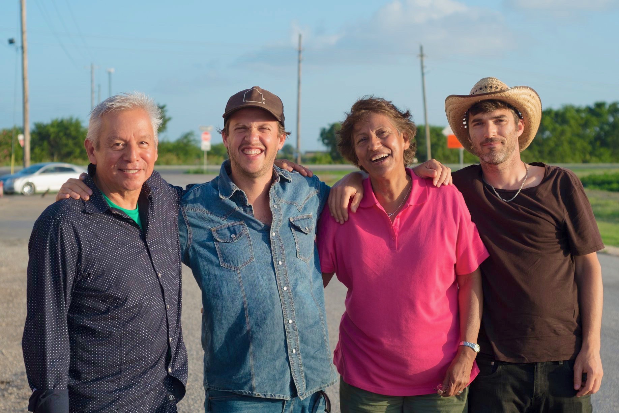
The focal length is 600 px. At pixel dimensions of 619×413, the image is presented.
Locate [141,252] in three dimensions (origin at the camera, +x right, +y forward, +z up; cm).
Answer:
(-78, 276, -21)

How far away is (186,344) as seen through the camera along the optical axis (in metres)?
5.96

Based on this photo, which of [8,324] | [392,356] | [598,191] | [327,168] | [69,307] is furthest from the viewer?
[327,168]

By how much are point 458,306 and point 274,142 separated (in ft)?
4.41

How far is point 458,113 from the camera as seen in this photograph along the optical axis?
3.70m

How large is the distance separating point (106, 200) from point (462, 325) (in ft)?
6.26

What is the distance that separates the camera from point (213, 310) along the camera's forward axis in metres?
3.04

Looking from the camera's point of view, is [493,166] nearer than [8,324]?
Yes

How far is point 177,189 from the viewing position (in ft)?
11.0

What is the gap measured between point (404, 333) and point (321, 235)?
2.42 feet

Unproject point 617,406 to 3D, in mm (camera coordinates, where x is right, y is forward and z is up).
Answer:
(2344, 4543, -1520)

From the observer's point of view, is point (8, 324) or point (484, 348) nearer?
point (484, 348)

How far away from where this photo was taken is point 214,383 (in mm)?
3049

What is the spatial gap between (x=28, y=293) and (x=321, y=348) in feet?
4.79

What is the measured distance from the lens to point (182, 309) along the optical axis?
730 centimetres

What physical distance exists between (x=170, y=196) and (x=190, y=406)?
6.97ft

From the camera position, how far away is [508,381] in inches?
123

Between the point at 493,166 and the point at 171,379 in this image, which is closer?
the point at 171,379

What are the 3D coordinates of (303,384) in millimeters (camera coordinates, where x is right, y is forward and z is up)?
(-30, 3066, -913)

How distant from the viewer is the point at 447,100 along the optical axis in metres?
3.77

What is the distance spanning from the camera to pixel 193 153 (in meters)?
62.4

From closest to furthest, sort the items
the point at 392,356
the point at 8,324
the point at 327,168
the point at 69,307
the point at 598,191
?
the point at 69,307 < the point at 392,356 < the point at 8,324 < the point at 598,191 < the point at 327,168

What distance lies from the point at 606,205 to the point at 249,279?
1879 cm
